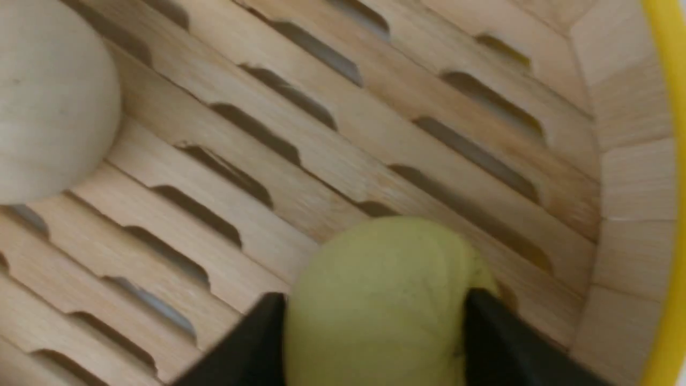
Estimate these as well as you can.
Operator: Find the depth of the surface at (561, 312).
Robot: 143 mm
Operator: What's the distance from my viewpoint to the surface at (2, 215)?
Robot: 146 mm
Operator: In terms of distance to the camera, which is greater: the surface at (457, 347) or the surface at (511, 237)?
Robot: the surface at (511, 237)
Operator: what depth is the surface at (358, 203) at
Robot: 143 mm
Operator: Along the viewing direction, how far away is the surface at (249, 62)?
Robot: 146 mm
